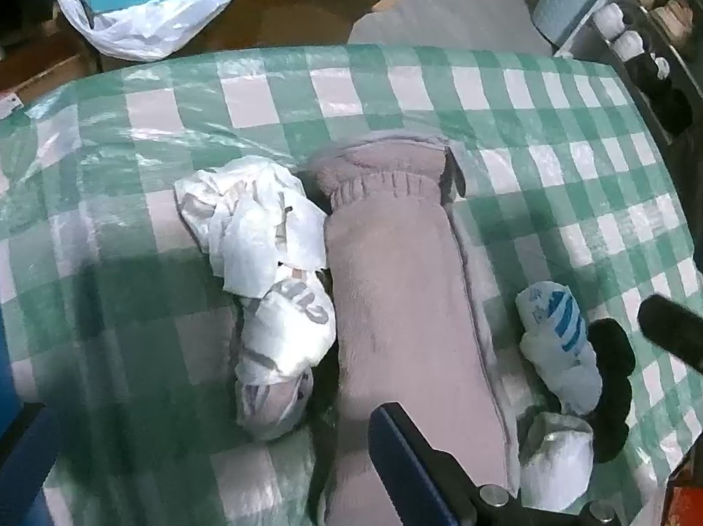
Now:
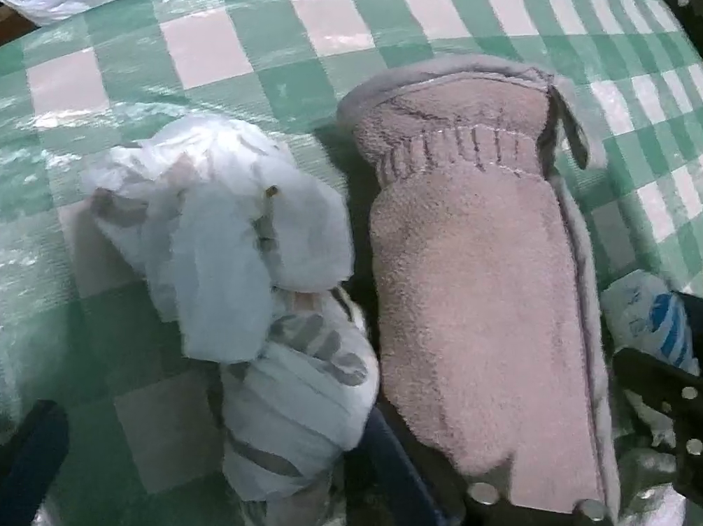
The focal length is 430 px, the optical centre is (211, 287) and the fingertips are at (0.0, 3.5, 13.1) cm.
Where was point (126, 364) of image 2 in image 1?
[185, 297]
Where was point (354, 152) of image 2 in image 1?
[317, 188]
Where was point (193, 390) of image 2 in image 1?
[226, 319]
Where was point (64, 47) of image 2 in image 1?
[153, 84]
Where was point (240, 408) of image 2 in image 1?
[251, 329]
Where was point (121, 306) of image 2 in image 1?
[185, 260]
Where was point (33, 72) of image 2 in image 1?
[129, 98]
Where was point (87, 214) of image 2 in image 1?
[178, 207]
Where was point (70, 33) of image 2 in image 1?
[158, 75]
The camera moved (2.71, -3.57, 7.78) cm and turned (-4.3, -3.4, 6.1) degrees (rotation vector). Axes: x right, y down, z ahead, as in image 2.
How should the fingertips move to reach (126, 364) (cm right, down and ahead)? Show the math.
Match in image 1: (185, 297)
Lens distortion: small
Without the rotation = (185, 297) rotated by (4.3, 3.4, -6.1) degrees = (210, 266)
Disparity in y = 266 − 364 = -98 px
Pixels from centre = 266 − 287 = -21 px
Depth = (focal length × move down − pixels from centre × move ahead) / disparity = (430 × (-3.57) − (-21) × 7.78) / (-98) = (-1535.1 − (-163.38)) / (-98) = -1371.72 / (-98) = 14.0 cm
Right of the camera = (x − centre x) × depth / focal length = (126 − 211) × 14.0 / 430 = -2.8 cm
Down from the camera = (y − centre y) × depth / focal length = (364 − 287) × 14.0 / 430 = 2.5 cm
From the fingertips = (right, down, depth) − fingertips = (-2.8, 2.5, 14.0) − (0.0, 3.5, 13.1) = (-2.8, -1.0, 0.9) cm
If I closed now, would that point be between the fingertips? maybe
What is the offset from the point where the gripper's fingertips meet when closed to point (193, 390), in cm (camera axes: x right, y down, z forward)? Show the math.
Match in image 1: (226, 319)
Lens distortion: small
Without the rotation = (226, 319) rotated by (4.3, 3.4, -6.1) degrees = (253, 284)
Disparity in y = 284 − 390 = -106 px
Pixels from centre = 284 − 287 = -3 px
Depth = (focal length × move down − pixels from centre × move ahead) / disparity = (430 × (-3.57) − (-3) × 7.78) / (-106) = (-1535.1 − (-23.34)) / (-106) = -1511.76 / (-106) = 14.3 cm
Right of the camera = (x − centre x) × depth / focal length = (193 − 211) × 14.3 / 430 = -0.6 cm
Down from the camera = (y − centre y) × depth / focal length = (390 − 287) × 14.3 / 430 = 3.4 cm
From the fingertips = (right, down, depth) − fingertips = (-0.6, 3.4, 14.3) − (0.0, 3.5, 13.1) = (-0.6, -0.1, 1.2) cm
If I closed now, would that point be between the fingertips? maybe
